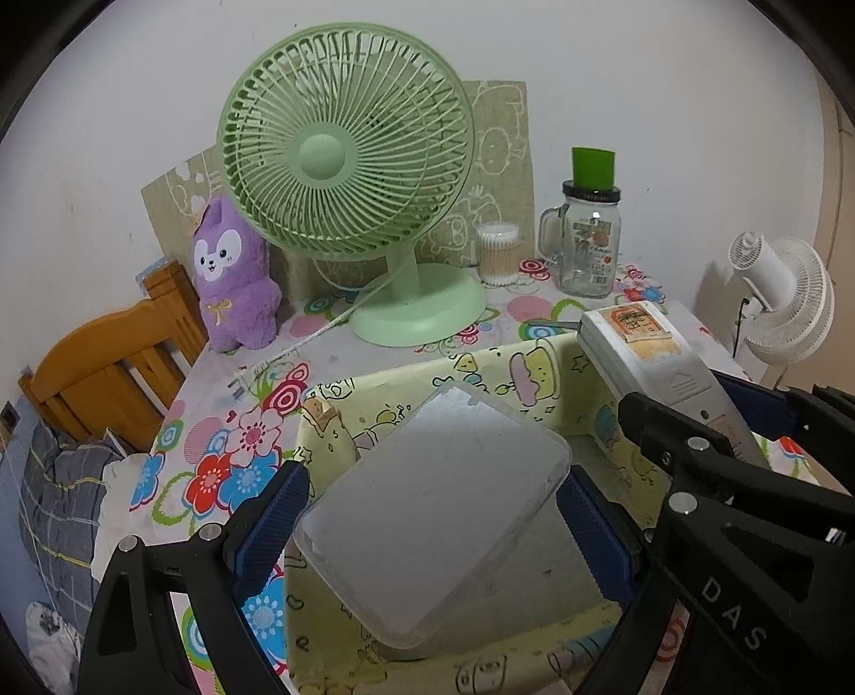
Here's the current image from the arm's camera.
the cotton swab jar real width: 0.055 meters
